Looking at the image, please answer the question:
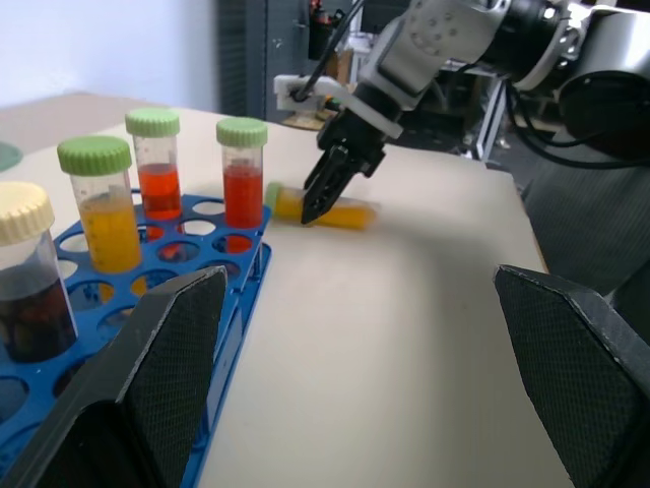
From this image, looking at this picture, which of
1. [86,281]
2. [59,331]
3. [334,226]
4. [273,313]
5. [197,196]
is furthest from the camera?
[334,226]

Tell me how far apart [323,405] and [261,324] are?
0.246 ft

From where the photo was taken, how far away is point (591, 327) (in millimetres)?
66

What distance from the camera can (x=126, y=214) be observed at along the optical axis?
0.767ft

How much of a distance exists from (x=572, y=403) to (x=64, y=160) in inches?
9.34

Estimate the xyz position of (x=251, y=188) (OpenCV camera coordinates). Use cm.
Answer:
(-5.4, -4.2, 29.6)

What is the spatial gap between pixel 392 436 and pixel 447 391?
0.050 metres

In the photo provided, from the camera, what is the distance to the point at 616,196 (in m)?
0.567

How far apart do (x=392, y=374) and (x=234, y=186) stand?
0.169 metres

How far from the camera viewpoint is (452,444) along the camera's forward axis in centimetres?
21.3

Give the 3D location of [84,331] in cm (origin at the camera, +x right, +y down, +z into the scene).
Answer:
(-12.1, 4.3, 20.0)

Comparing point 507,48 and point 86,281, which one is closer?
point 86,281

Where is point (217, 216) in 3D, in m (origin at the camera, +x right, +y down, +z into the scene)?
(-0.085, -0.024, 0.318)

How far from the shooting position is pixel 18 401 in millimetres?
173

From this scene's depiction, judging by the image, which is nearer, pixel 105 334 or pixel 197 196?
pixel 105 334

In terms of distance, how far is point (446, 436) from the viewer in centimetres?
21.6

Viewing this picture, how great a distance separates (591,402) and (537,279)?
26mm

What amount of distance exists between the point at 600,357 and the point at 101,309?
0.742 feet

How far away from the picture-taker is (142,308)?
0.072 m

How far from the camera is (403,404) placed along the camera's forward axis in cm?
23.2

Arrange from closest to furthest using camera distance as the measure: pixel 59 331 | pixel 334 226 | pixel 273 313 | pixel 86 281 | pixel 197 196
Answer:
pixel 59 331 → pixel 86 281 → pixel 273 313 → pixel 197 196 → pixel 334 226

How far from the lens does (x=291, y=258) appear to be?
1.144ft
